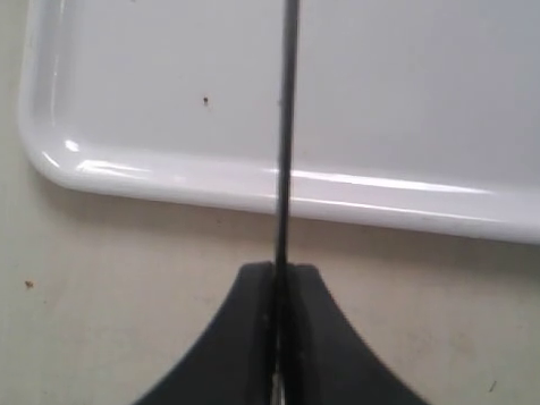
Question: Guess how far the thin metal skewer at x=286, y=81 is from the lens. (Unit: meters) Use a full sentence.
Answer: The camera is separated from the thin metal skewer at x=286, y=81 by 0.207 meters.

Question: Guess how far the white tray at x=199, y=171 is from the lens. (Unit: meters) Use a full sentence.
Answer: The camera is separated from the white tray at x=199, y=171 by 0.215 meters.

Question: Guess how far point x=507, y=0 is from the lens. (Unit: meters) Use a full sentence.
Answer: The camera is separated from point x=507, y=0 by 0.192 meters.

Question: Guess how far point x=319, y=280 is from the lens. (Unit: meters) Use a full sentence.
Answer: The camera is separated from point x=319, y=280 by 0.109 meters.

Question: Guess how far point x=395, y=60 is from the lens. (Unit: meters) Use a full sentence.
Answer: The camera is separated from point x=395, y=60 by 0.201 meters.

